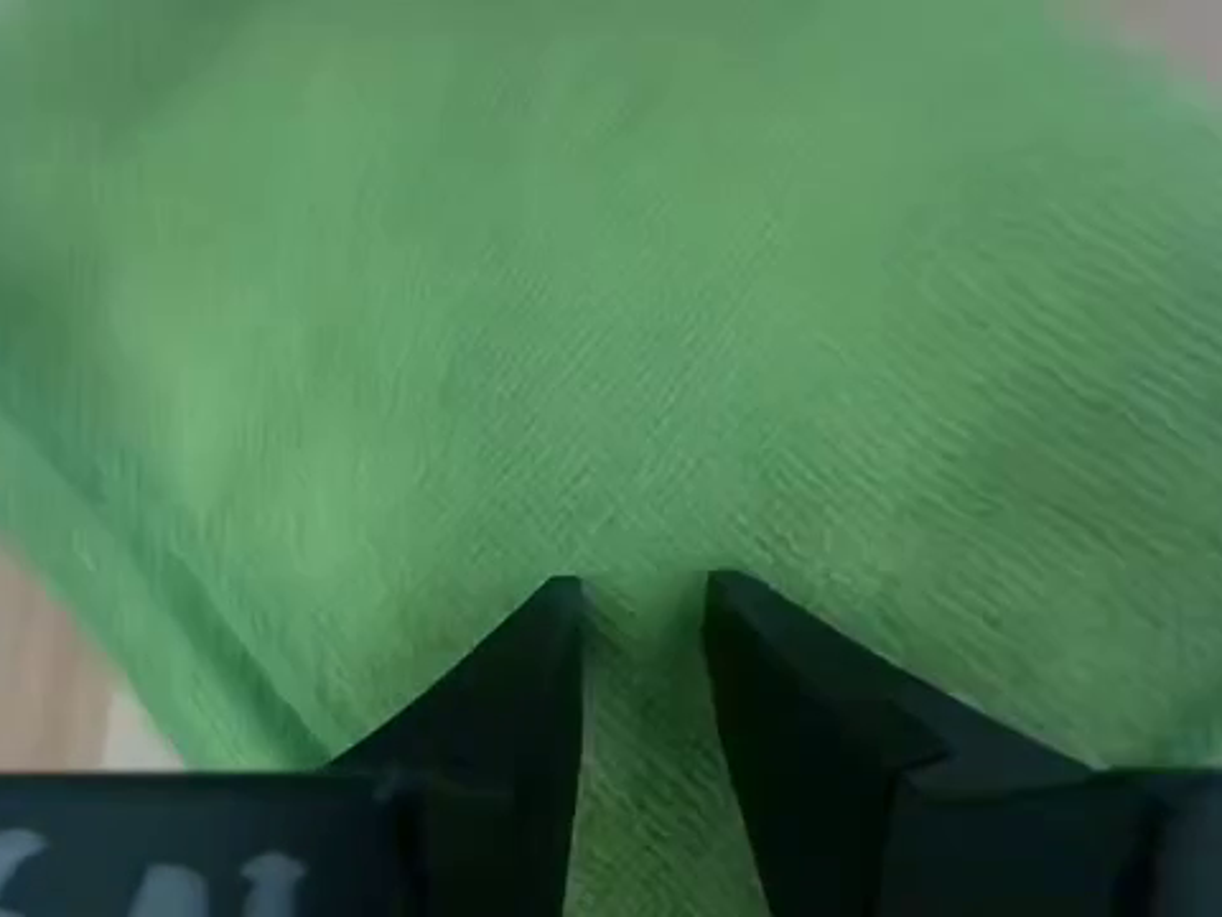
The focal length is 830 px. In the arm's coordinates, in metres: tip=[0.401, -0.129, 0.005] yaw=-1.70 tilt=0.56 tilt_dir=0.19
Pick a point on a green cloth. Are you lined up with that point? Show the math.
Green cloth: pixel (637, 668)
Going straight down, the gripper lands at: (638, 611)
Gap right in the picture ≈ -0.001 m
Gap up in the picture ≈ -0.007 m
Picture right, in the arm's axes = (cos(yaw), sin(yaw)) = (cos(-1.70), sin(-1.70)) = (-0.129, -0.992)
Picture up, in the arm's axes = (-sin(yaw), cos(yaw)) = (0.992, -0.129)
Move = gap right × picture right + gap up × picture up = -0.001 × (-0.129, -0.992) + (-0.007) × (0.992, -0.129) = (-0.007, 0.002) m
New position = tip + move = (0.401, -0.129) + (-0.007, 0.002) = (0.394, -0.127) m
Length of the move = √((-0.007)² + 0.002²) = 0.007 m
Lined up (within 0.02 m)? 0.007 < 0.02, so yes
